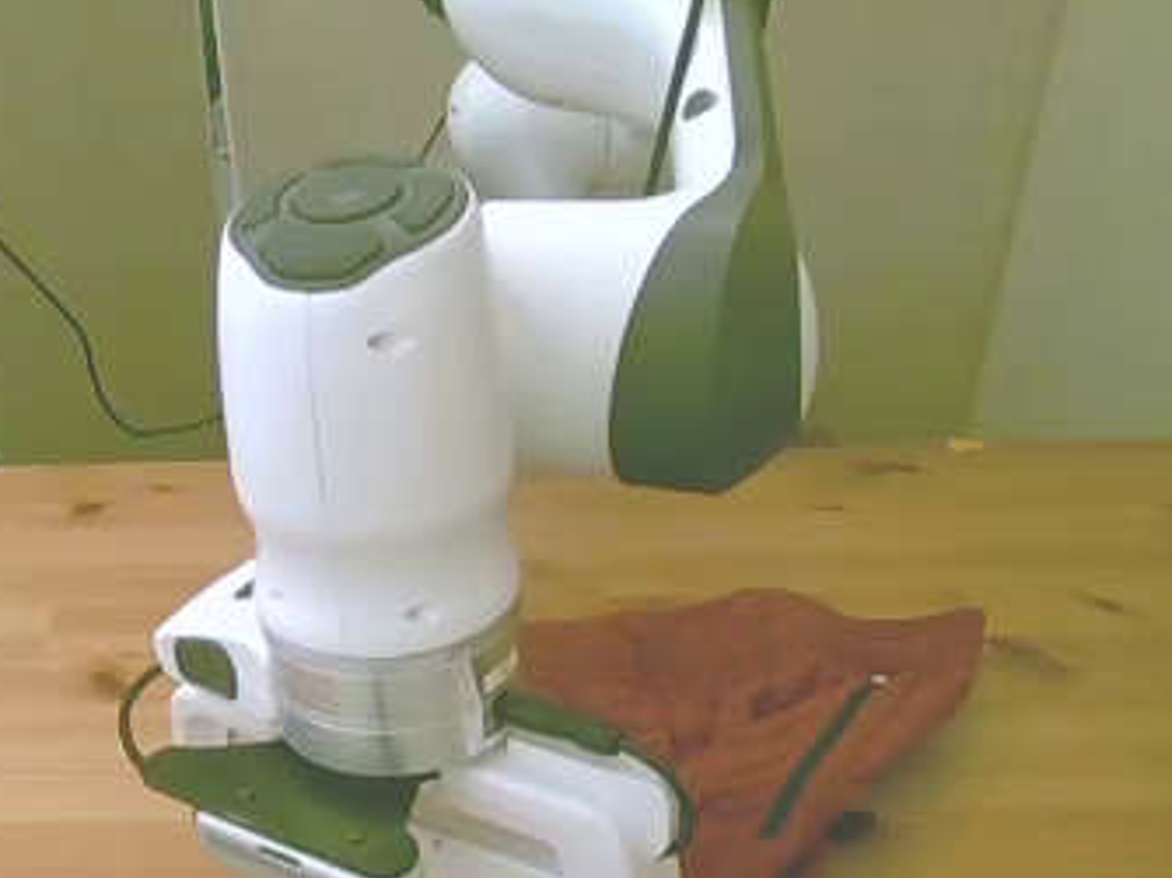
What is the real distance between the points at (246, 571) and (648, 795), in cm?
17.3
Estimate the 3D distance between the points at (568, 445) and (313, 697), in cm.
11.9
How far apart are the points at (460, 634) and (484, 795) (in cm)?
5.8
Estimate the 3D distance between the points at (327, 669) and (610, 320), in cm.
14.1
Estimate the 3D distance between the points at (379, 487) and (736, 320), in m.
0.13
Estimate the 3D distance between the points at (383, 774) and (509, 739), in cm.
4.4
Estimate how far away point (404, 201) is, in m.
0.38
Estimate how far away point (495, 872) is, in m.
0.47
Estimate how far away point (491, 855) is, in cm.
46.2
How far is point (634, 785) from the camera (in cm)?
42.8
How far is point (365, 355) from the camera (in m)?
0.37
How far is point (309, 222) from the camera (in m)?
0.38
